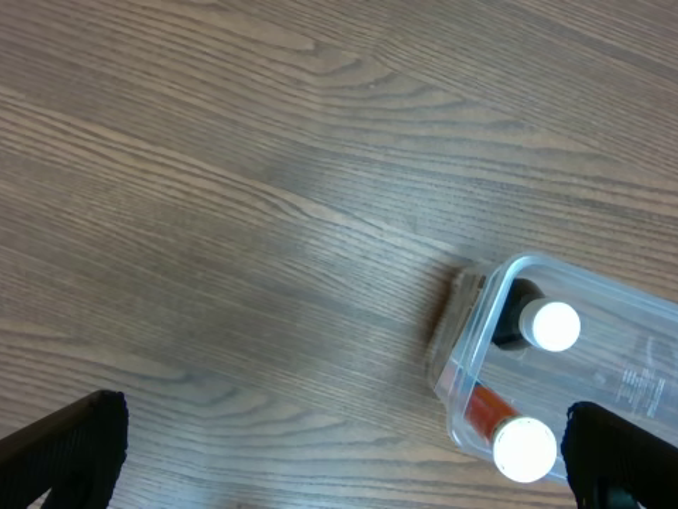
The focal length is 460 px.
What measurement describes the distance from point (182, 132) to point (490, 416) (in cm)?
30.0

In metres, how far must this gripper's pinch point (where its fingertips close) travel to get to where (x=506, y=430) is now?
0.18

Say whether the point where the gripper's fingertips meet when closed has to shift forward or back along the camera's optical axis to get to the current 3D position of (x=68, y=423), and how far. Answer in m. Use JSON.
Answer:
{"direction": "back", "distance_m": 0.018}

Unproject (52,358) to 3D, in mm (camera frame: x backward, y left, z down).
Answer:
(-354, 221, 80)

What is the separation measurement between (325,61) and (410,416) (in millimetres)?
299

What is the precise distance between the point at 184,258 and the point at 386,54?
0.759 feet

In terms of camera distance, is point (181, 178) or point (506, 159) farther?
point (506, 159)

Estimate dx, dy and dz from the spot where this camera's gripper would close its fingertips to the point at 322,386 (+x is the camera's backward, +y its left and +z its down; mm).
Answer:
(-278, 13, 73)

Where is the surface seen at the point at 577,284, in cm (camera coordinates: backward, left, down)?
(-39.0, -20.5, 2.6)

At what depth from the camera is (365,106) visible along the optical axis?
373 millimetres

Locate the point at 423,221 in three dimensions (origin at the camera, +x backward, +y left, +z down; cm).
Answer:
(-37.9, -6.9, -2.7)

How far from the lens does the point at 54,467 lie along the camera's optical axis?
7.3 centimetres

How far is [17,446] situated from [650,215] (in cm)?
46.4

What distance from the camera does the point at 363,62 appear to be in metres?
0.37

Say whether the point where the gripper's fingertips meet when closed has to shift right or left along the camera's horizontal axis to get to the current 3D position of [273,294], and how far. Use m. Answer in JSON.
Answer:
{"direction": "left", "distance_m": 0.053}

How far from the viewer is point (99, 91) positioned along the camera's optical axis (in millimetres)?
355

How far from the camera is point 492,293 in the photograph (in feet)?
0.98

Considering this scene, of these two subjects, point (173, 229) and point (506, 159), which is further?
point (506, 159)

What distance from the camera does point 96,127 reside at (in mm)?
355

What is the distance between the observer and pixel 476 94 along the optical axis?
381 mm

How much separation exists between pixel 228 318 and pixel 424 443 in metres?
0.19

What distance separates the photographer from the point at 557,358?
0.39 m

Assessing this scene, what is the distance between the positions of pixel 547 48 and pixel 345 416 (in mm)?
353

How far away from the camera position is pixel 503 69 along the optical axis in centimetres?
38.3
